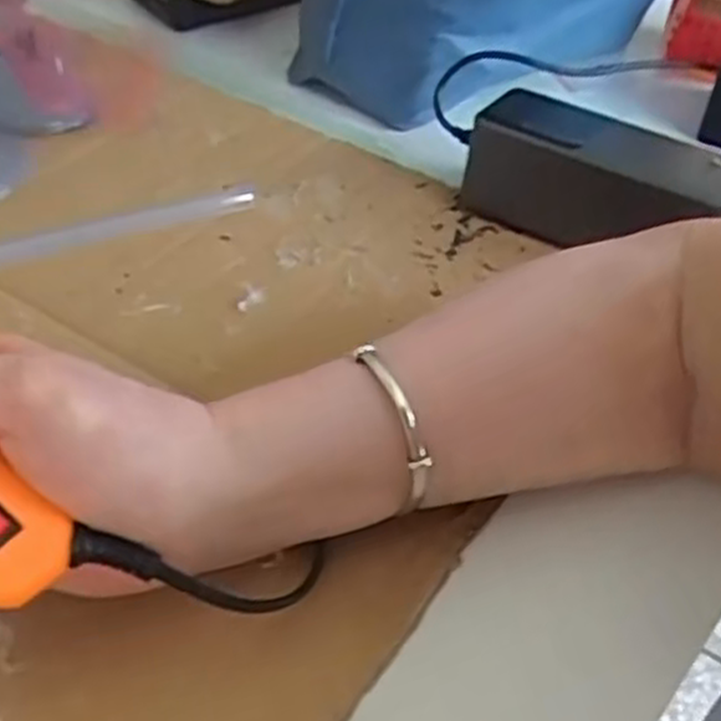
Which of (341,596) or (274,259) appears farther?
(274,259)

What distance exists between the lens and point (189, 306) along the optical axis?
0.41 m

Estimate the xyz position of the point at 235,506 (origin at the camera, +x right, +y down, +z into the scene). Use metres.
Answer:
(-0.038, 0.044, 0.277)

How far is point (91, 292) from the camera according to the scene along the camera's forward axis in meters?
0.41

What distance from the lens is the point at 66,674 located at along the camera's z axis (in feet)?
0.93

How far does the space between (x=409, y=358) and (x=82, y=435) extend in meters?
0.11

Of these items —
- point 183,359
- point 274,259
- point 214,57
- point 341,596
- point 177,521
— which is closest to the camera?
point 177,521

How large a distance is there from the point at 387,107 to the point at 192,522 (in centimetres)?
32.9

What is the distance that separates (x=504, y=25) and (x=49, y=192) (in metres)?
0.26

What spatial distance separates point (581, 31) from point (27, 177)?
1.075 ft

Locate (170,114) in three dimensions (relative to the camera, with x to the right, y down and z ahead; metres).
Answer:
(-0.105, -0.136, 0.517)

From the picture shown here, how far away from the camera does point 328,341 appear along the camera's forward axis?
39.9cm

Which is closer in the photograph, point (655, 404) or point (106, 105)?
point (655, 404)

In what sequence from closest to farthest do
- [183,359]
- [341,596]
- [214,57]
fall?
[341,596] < [183,359] < [214,57]

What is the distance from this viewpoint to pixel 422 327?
1.051 feet

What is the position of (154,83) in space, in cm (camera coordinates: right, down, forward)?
(-11.8, -15.8, 53.6)

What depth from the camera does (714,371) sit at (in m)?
0.31

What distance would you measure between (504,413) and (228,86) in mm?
332

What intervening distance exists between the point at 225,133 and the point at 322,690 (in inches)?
13.03

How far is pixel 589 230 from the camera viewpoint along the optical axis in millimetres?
438

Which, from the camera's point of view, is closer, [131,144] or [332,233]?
[332,233]

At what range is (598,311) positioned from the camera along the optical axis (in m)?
0.32

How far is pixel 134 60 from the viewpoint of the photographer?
0.55 meters
